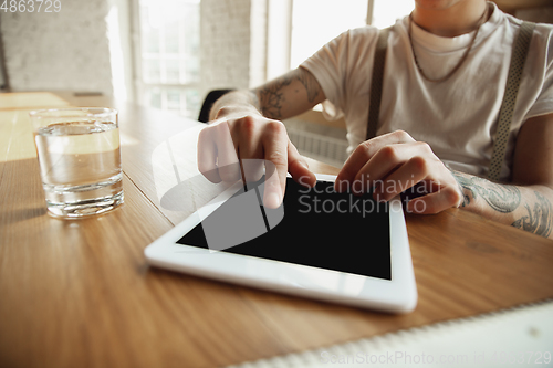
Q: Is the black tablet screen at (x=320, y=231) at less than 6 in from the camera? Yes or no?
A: no
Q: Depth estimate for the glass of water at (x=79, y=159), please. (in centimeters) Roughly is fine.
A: 32 cm
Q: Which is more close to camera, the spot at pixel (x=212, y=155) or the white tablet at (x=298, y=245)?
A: the white tablet at (x=298, y=245)
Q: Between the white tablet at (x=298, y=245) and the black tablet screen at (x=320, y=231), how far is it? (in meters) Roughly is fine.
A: 0.03 m
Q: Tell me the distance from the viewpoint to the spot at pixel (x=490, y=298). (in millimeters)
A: 242 mm
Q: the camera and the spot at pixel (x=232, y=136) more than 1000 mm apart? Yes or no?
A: no
